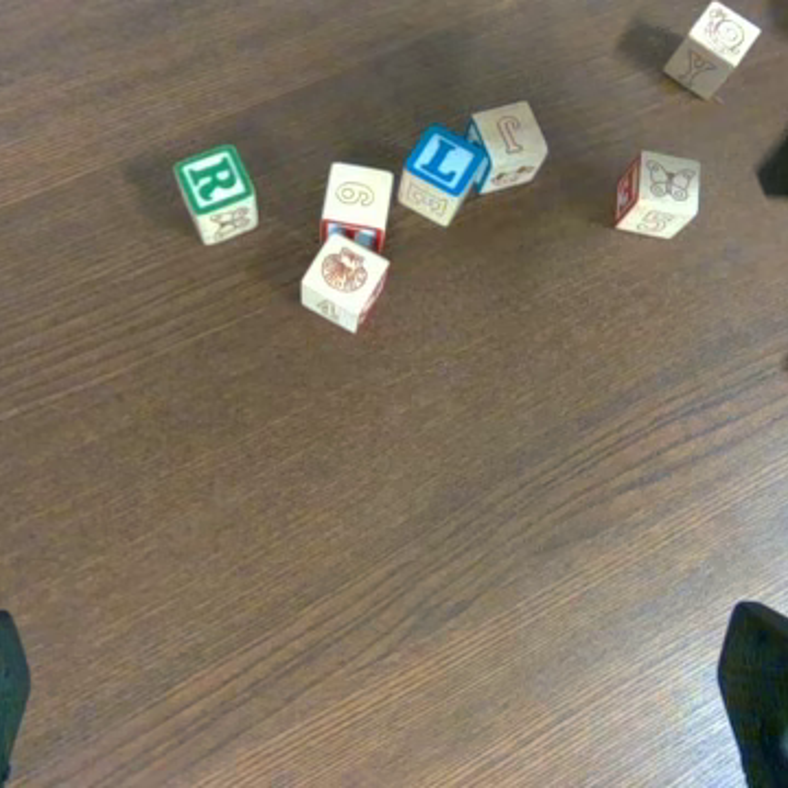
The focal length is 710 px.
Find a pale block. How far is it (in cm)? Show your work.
Location: (344, 281)
Opposite edges: (314, 264), (374, 299)
Apparent size = sqrt((374 - 314)^2 + (299 - 264)^2) = 69 px
Real size ≈ 3.2 cm
Depth = focal length * real size / apparent size = 710 * 3.2 / 69 = 32.9 cm
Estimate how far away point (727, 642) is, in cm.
9.6
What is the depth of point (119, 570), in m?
0.313
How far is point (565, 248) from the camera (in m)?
0.371
